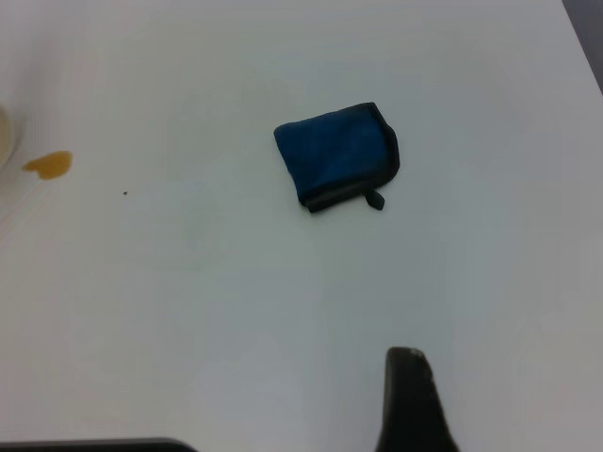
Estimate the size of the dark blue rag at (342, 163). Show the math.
Actual size ≈ 11.2 cm
Opposite edges: (292, 177), (398, 149)
Size in pixels = √((398 − 292)² + (177 − 149)²) = 110 px
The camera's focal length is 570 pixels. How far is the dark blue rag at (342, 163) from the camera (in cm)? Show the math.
Depth = focal length × actual size ÷ size in pixels = 570 × 11.2 ÷ 110 = 58.0 cm
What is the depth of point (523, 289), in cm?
50.5
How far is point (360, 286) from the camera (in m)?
0.513
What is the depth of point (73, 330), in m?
0.506
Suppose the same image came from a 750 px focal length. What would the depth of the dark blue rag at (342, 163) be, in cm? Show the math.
Depth = focal length × actual size ÷ size in pixels = 750 × 11.2 ÷ 110 = 76.4 cm
